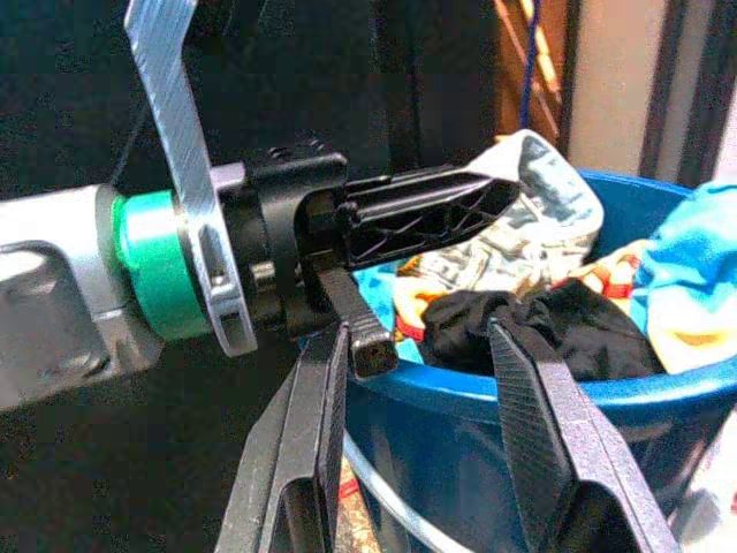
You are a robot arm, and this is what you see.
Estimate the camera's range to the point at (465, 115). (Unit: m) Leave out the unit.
0.486
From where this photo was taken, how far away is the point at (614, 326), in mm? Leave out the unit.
240
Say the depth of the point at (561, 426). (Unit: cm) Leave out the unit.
7.4
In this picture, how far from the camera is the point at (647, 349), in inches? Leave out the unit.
9.5
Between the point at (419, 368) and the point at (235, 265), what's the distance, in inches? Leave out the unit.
3.0
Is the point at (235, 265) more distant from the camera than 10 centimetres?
yes
